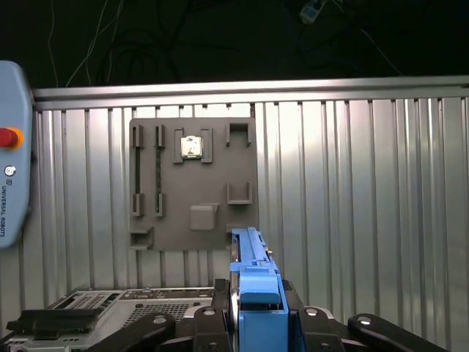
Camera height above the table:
19 inches
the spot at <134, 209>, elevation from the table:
1 inch
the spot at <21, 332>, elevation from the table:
6 inches
